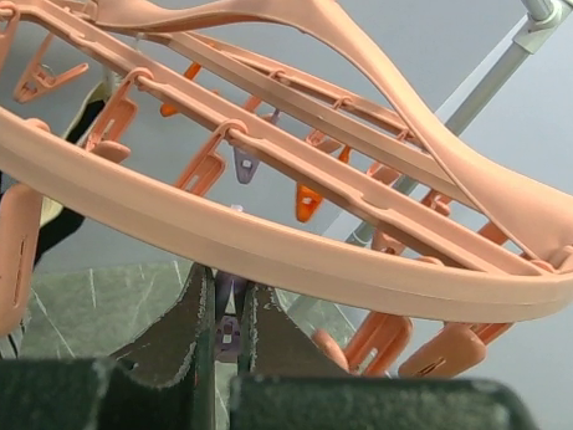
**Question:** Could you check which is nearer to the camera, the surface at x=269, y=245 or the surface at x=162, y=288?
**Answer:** The surface at x=269, y=245.

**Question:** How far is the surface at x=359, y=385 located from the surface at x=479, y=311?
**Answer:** 11.8 centimetres.

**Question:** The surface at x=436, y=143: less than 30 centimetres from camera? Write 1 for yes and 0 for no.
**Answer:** 1

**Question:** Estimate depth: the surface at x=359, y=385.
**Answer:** 3.3 centimetres.

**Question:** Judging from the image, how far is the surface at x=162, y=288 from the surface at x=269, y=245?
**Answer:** 62.0 centimetres.

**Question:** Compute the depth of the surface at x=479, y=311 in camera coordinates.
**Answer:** 14.0 centimetres.

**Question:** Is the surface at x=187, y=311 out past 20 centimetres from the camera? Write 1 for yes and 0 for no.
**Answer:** 0

